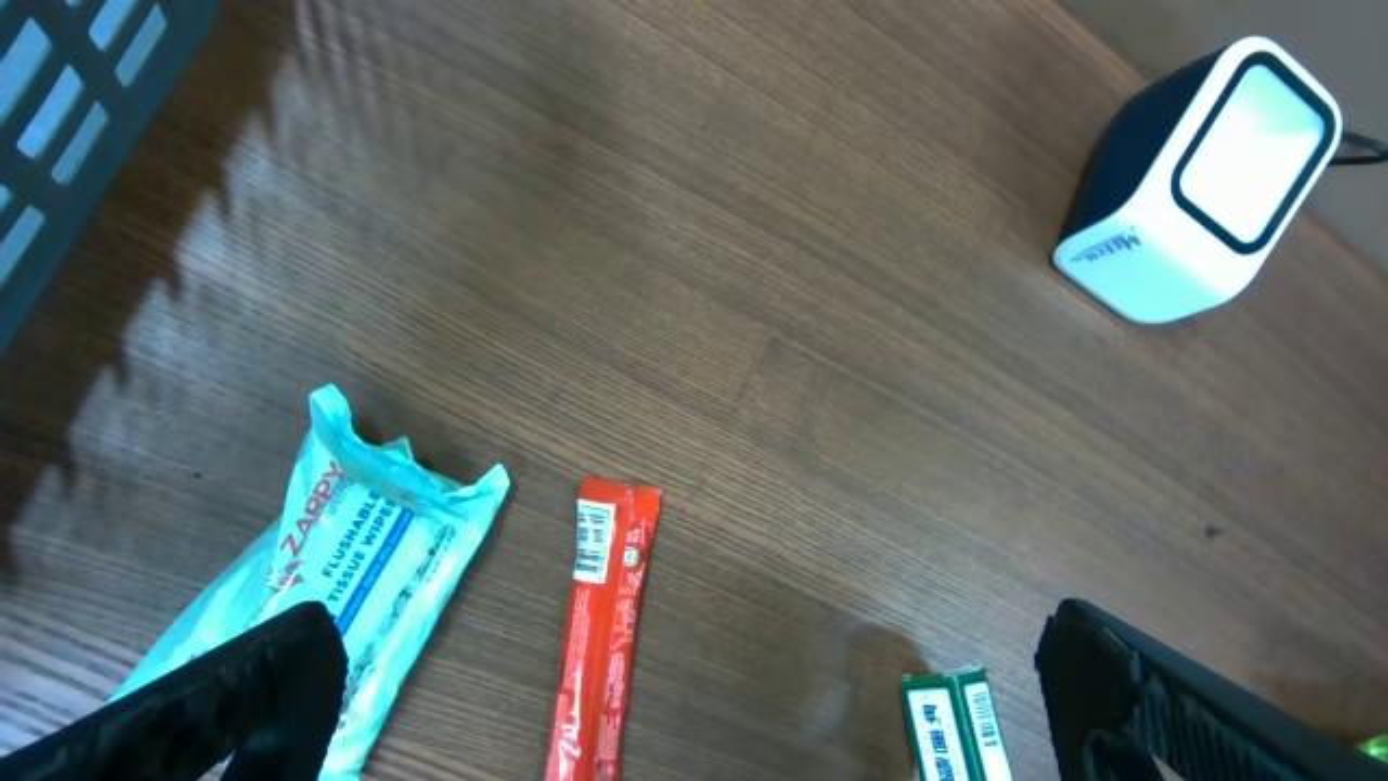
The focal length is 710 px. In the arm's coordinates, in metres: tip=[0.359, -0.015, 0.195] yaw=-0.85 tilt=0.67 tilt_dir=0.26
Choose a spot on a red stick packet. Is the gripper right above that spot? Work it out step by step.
Red stick packet: pixel (619, 508)
Spot straight below the gripper: (525, 535)
Offset right in the picture ≈ 0.037 m
Offset up in the picture ≈ 0.012 m
Picture right, in the arm's axes = (cos(yaw), sin(yaw)) = (cos(-0.85), sin(-0.85)) = (0.660, -0.751)
Picture up, in the arm's axes = (-sin(yaw), cos(yaw)) = (0.751, 0.660)
Move = offset right × picture right + offset up × picture up = 0.037 × (0.660, -0.751) + 0.012 × (0.751, 0.660) = (0.033, -0.020) m
Target = tip + move = (0.359, -0.015) + (0.033, -0.020) = (0.392, -0.035) m
Distance to move = √(0.033² + (-0.020)²) = 0.039 m
Lined up (within 0.02 m)? 0.039 ≥ 0.02, so no
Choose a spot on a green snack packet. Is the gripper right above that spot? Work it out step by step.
Green snack packet: pixel (946, 701)
Spot straight below the gripper: (525, 535)
Offset right in the picture ≈ 0.180 m
Offset up in the picture ≈ -0.072 m
Picture right, in the arm's axes = (cos(yaw), sin(yaw)) = (cos(-0.85), sin(-0.85)) = (0.660, -0.751)
Picture up, in the arm's axes = (-sin(yaw), cos(yaw)) = (0.751, 0.660)
Move = offset right × picture right + offset up × picture up = 0.180 × (0.660, -0.751) + (-0.072) × (0.751, 0.660) = (0.065, -0.183) m
Target = tip + move = (0.359, -0.015) + (0.065, -0.183) = (0.424, -0.198) m
Distance to move = √(0.065² + (-0.183)²) = 0.194 m
Lined up (within 0.02 m)? 0.194 ≥ 0.02, so no
